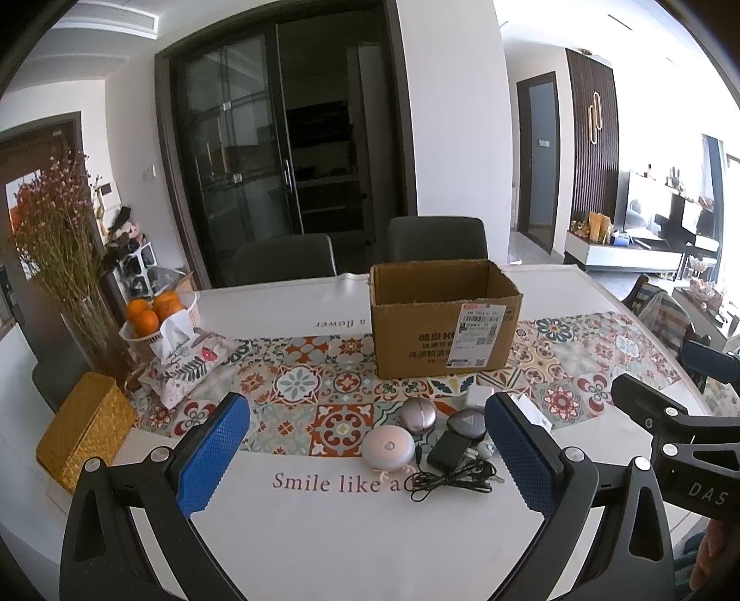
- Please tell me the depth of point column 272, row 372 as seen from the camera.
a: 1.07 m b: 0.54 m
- b: 0.54 m
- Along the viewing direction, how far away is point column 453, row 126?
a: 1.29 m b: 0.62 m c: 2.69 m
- a: 1.29 m
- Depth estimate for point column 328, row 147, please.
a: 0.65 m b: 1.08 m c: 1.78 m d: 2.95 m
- d: 2.95 m
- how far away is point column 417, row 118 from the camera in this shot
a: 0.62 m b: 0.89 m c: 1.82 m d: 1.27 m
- d: 1.27 m
